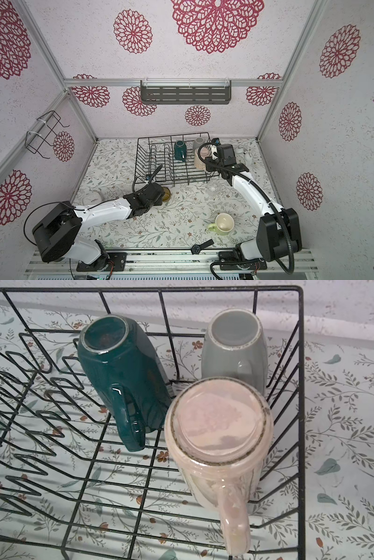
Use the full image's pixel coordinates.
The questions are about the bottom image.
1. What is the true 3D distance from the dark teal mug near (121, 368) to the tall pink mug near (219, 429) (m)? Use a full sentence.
The distance of the dark teal mug near (121, 368) from the tall pink mug near (219, 429) is about 0.126 meters.
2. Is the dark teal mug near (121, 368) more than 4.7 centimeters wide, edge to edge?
yes
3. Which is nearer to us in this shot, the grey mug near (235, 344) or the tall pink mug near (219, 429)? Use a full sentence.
Measured from the camera, the closer of the grey mug near (235, 344) and the tall pink mug near (219, 429) is the tall pink mug.
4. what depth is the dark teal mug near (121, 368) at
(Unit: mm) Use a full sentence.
The dark teal mug near (121, 368) appears at a camera distance of 238 millimeters.
